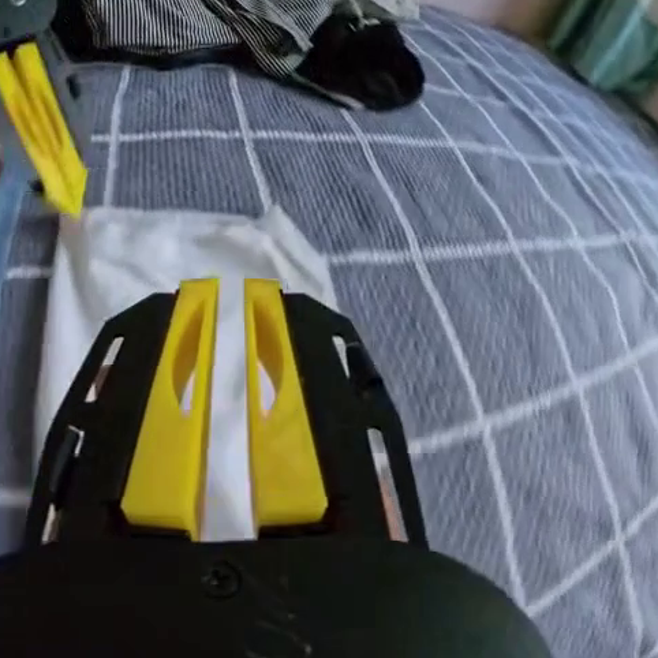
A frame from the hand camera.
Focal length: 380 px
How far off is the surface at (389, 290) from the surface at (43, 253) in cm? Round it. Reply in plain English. Straight-line distance, the surface at (43, 253) to the surface at (389, 290): 29 cm.
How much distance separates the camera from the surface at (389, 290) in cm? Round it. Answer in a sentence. From the lens, the surface at (389, 290) is about 34 cm away.
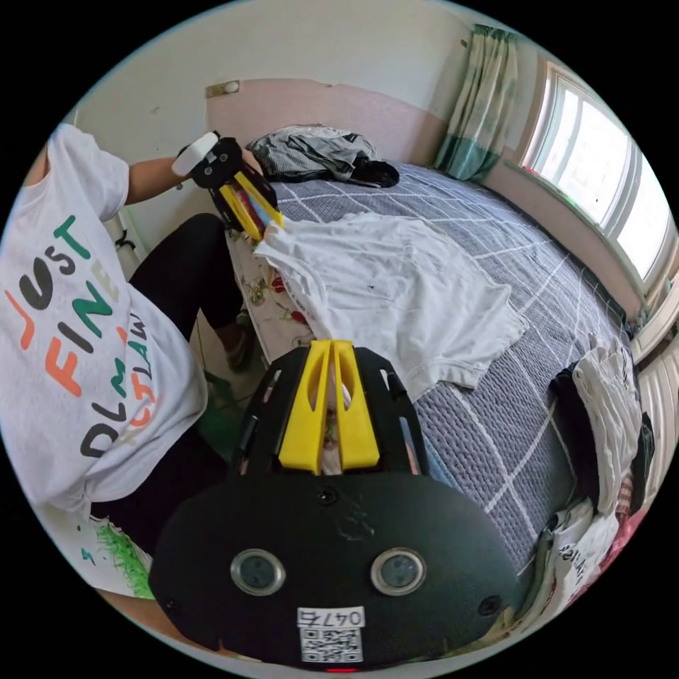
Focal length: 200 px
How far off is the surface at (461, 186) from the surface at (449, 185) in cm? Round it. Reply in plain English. Straight-line distance, the surface at (449, 185) to the surface at (461, 186): 24 cm.
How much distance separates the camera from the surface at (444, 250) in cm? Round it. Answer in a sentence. From the lens, the surface at (444, 250) is about 37 cm away.
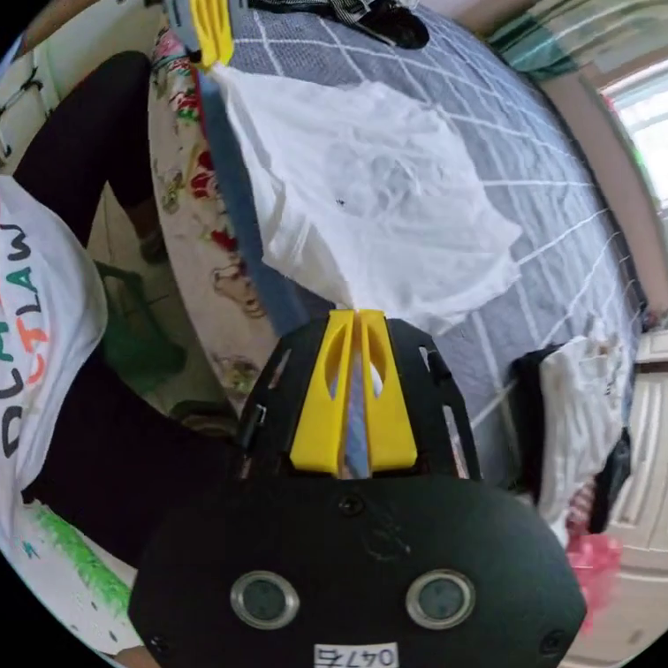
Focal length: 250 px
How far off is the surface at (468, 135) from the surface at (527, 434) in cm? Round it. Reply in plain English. Straight-line distance, the surface at (527, 434) to the surface at (468, 135): 58 cm.
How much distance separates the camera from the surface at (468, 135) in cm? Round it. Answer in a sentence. From the lens, the surface at (468, 135) is about 34 cm away.
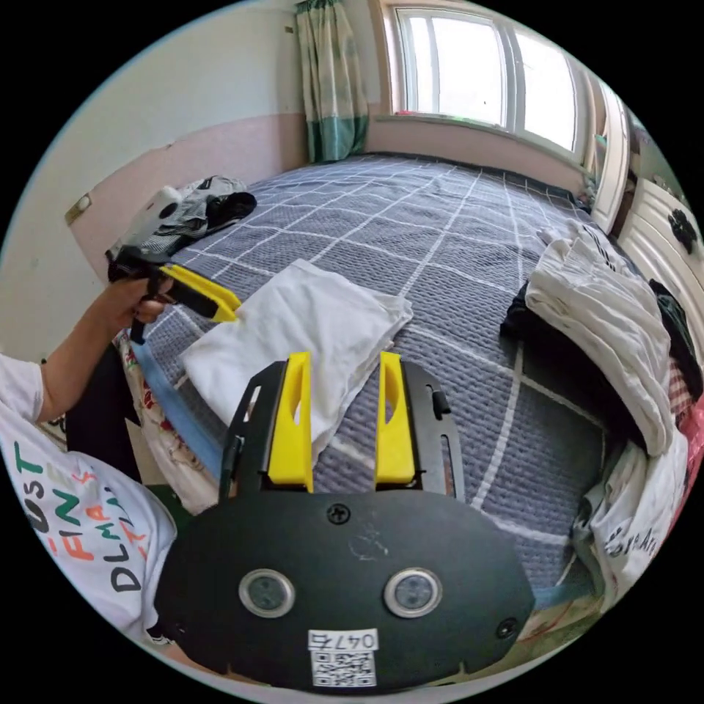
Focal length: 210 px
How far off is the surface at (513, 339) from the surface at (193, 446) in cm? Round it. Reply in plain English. Straight-line distance, the surface at (193, 446) to the surface at (513, 339): 38 cm.
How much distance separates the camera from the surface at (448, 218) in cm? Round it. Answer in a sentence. From the lens, the surface at (448, 218) is about 40 cm away.
